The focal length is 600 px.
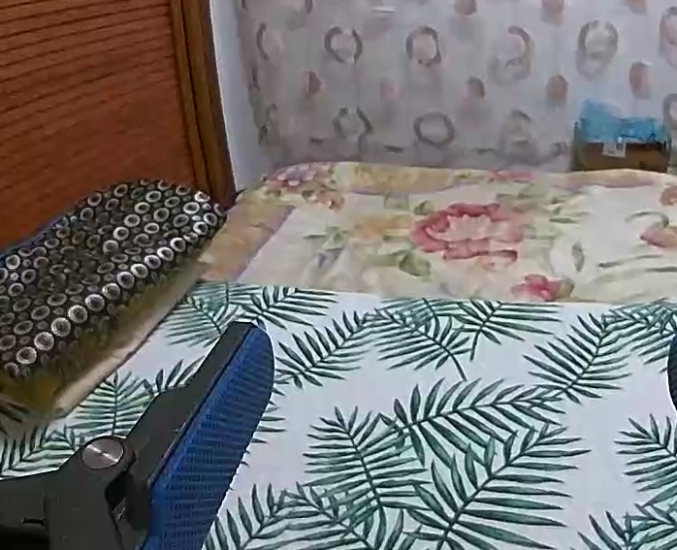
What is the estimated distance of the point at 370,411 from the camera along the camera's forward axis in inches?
15.62

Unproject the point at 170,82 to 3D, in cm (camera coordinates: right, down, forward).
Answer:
(-40.4, -42.6, 135.2)

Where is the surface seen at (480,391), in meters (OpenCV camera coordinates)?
(0.091, 0.078, 0.398)

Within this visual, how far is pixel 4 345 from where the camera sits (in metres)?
0.429

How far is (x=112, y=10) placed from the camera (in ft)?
3.700

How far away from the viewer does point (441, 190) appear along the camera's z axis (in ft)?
4.858

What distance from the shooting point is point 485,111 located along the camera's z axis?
7.025 ft

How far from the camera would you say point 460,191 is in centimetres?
146.8

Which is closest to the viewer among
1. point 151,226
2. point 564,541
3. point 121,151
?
point 564,541

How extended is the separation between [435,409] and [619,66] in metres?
1.941

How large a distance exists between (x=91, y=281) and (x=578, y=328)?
39.7 centimetres

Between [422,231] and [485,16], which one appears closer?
[422,231]

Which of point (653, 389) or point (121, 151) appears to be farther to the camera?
point (121, 151)

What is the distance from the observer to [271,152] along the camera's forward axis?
99.43 inches

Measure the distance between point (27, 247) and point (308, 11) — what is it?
1941 millimetres

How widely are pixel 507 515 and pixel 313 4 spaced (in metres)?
2.216

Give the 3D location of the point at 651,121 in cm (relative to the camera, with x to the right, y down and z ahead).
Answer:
(107.2, -51.6, 188.9)

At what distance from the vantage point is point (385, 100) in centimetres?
225.3

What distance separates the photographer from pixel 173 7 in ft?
4.296

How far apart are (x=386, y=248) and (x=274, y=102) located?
140.0cm

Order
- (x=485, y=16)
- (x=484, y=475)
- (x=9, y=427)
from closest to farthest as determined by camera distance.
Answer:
(x=484, y=475)
(x=9, y=427)
(x=485, y=16)

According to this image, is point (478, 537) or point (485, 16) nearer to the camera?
point (478, 537)

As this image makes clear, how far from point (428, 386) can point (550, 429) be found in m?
0.091
